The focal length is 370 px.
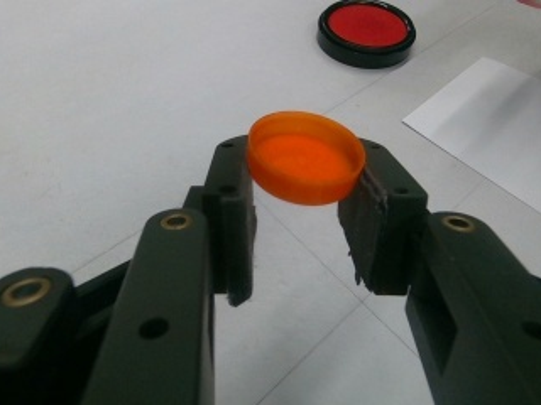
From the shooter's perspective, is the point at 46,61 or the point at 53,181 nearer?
the point at 53,181

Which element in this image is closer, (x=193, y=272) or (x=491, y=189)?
(x=193, y=272)

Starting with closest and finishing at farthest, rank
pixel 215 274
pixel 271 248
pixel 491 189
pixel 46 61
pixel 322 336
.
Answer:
1. pixel 215 274
2. pixel 322 336
3. pixel 271 248
4. pixel 491 189
5. pixel 46 61

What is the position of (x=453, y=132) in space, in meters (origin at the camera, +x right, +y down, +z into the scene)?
(0.110, -0.042, 0.219)

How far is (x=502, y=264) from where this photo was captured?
68mm

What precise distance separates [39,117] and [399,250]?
0.710ft

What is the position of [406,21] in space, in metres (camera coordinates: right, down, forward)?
(0.098, -0.131, 0.262)

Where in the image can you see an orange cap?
(305, 157)

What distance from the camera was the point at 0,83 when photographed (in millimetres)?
228

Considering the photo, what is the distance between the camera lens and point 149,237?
7.4cm

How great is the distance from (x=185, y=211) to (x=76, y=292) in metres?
0.026

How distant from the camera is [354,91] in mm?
237

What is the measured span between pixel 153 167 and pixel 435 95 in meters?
0.183

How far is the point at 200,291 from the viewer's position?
0.061 metres

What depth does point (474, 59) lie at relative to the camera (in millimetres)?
261

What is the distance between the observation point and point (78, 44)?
0.254 metres

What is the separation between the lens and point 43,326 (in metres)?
0.054

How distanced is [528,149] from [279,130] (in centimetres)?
18.2
